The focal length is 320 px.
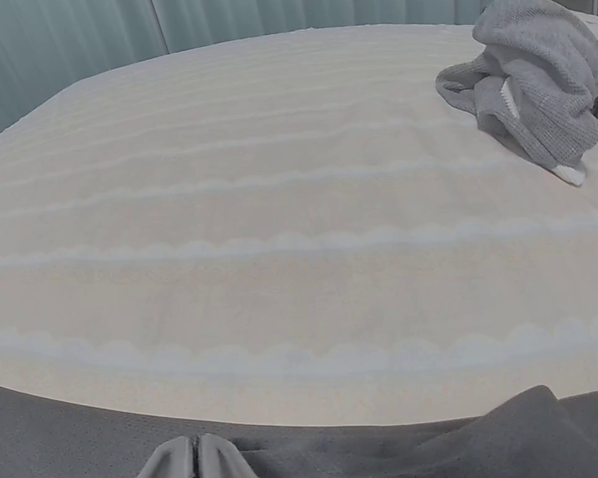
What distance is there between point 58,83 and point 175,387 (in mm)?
1831

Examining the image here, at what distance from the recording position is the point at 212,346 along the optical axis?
0.458ft

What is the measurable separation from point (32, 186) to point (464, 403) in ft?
1.44

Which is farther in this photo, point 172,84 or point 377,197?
point 172,84

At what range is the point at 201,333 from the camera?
14.5 cm

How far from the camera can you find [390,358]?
13.6 centimetres

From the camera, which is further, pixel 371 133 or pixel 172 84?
pixel 172 84

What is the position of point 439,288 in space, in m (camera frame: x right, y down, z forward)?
(0.071, 0.023, 0.164)

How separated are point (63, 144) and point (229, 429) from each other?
1.600ft

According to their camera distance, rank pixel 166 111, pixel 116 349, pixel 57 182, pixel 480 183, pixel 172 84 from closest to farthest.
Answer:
pixel 116 349 → pixel 480 183 → pixel 57 182 → pixel 166 111 → pixel 172 84

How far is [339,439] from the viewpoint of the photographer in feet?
0.31

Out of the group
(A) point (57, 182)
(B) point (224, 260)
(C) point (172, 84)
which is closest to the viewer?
(B) point (224, 260)

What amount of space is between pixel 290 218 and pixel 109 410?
0.498 feet

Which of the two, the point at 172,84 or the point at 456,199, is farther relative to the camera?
the point at 172,84

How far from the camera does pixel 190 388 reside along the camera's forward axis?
0.404ft

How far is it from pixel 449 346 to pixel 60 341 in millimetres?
195

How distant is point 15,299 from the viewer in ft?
0.53

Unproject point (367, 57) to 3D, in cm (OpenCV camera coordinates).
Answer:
(13.3, -31.0, 54.9)

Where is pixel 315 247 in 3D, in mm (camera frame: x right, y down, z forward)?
(10, 5, 189)

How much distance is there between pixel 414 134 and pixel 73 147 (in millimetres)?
423

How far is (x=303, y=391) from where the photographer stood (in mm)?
125

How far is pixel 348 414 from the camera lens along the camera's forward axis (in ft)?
0.39

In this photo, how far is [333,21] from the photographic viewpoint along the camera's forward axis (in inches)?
47.85
